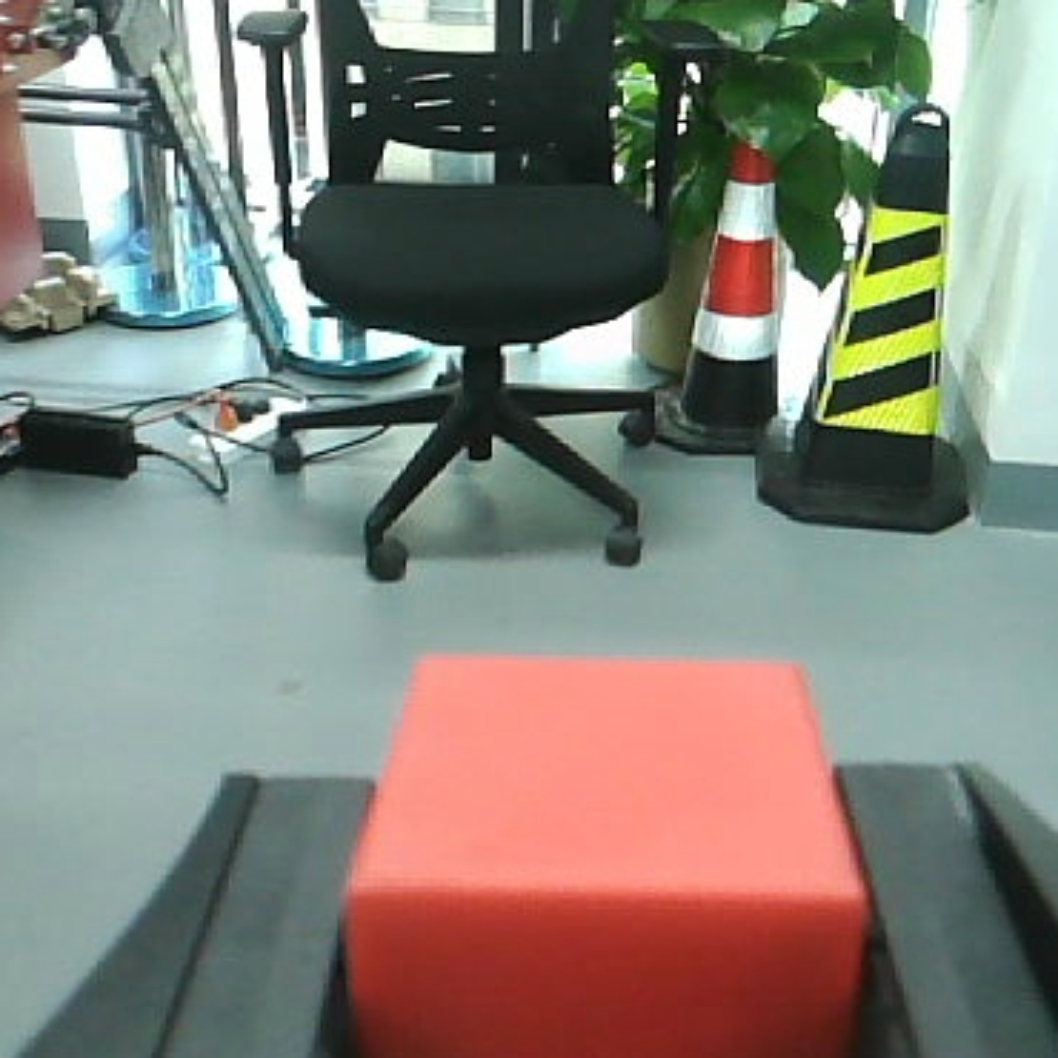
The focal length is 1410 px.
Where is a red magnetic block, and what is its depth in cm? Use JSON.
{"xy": [607, 919], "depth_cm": 8.4}
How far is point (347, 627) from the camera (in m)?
1.882
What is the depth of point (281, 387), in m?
2.543
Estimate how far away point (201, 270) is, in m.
2.948
